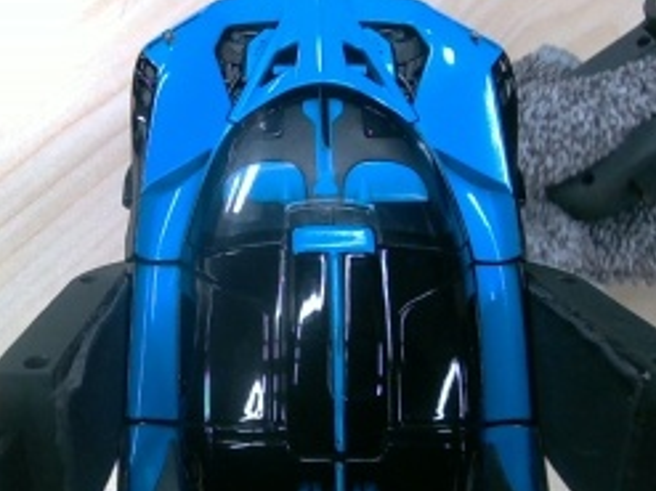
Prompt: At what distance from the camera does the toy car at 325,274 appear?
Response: About 2.9 inches from the camera.

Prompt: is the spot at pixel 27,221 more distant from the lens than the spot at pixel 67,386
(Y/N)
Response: Y.

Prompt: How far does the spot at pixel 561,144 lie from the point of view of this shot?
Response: Around 5.9 inches.

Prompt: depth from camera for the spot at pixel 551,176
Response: About 6.0 inches.

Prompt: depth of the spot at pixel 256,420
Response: Close to 2.9 inches.

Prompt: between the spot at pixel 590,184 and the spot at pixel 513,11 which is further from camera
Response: Farther: the spot at pixel 513,11

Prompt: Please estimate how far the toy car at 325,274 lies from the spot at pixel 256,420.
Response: They're about 0.8 inches apart.

